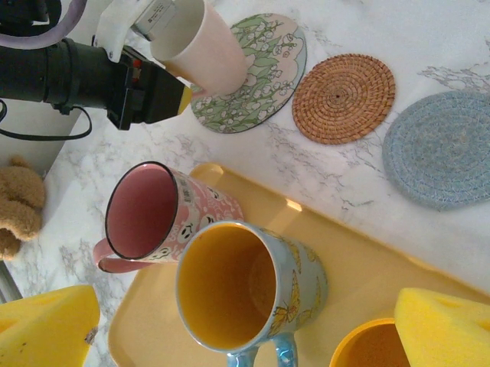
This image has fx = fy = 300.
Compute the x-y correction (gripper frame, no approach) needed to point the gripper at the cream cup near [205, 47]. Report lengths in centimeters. 4.4 centimeters to the left, 7.3 centimeters up
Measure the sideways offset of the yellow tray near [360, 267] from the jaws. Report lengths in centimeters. 10.0 centimeters to the right
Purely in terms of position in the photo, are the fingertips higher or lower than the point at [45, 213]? lower
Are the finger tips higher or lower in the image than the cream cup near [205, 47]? lower
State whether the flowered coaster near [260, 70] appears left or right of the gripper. right
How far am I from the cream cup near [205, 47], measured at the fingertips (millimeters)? 283 millimeters
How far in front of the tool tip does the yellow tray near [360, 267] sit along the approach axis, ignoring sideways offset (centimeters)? 14.3 centimeters
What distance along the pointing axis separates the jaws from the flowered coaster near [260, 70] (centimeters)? 34.9 centimeters
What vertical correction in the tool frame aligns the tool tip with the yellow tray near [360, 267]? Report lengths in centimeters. 10.5 centimeters down
